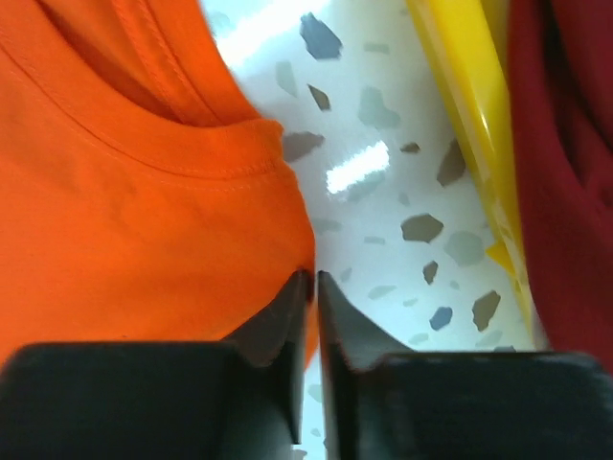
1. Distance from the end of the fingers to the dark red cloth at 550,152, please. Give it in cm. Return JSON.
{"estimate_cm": 9}
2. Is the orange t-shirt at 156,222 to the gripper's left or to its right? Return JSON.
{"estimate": "left"}
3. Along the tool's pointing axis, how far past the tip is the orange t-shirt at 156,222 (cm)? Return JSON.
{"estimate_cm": 3}
